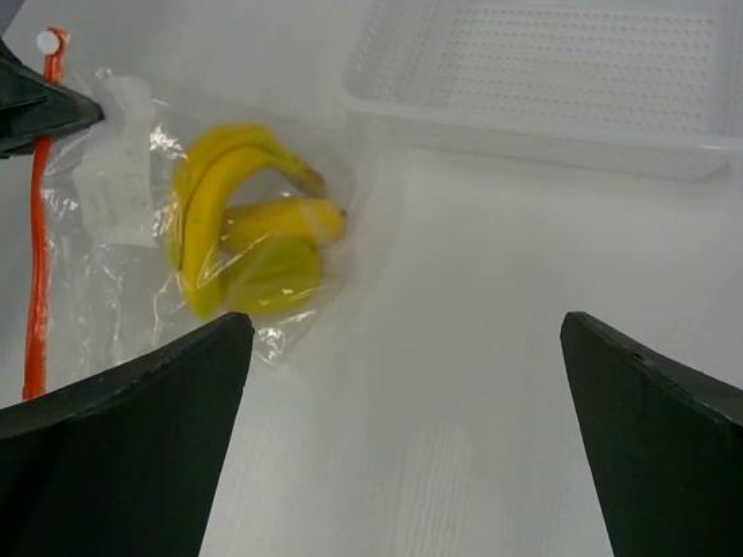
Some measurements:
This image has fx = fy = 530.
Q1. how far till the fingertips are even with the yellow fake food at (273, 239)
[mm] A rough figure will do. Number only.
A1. 200

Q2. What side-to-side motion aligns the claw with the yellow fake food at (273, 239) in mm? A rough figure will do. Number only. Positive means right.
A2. -112

